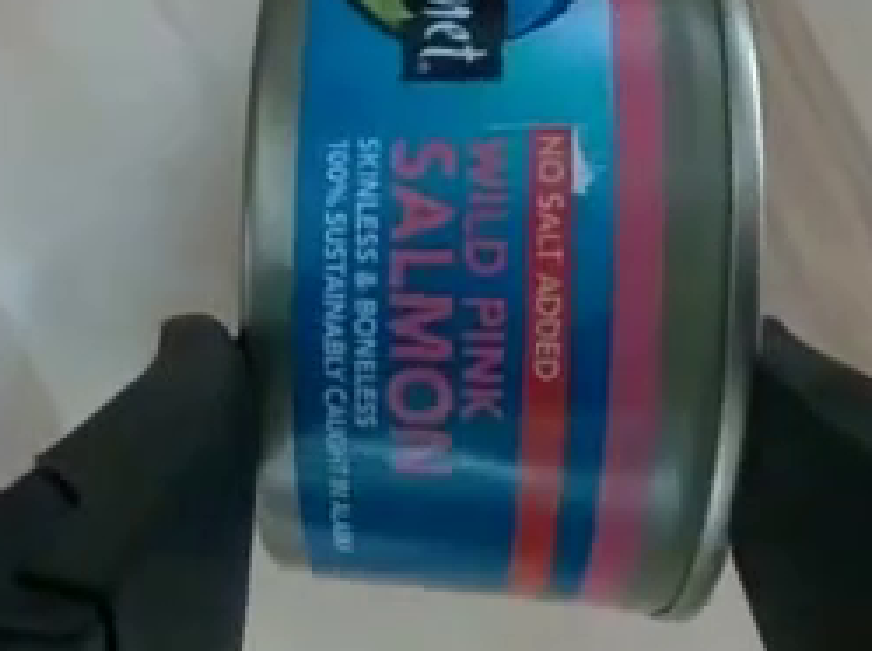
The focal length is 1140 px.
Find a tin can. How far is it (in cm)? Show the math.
Pixel: (502, 166)
Edge pixels: (248, 233), (759, 247)
Apparent size = √((759 - 248)² + (247 - 233)²) = 511 px
True size ≈ 4.1 cm
Depth = focal length × true size / apparent size = 1140 × 4.1 / 511 = 9.1 cm
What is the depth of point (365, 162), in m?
0.091
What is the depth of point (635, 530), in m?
0.094
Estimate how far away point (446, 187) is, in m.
0.090
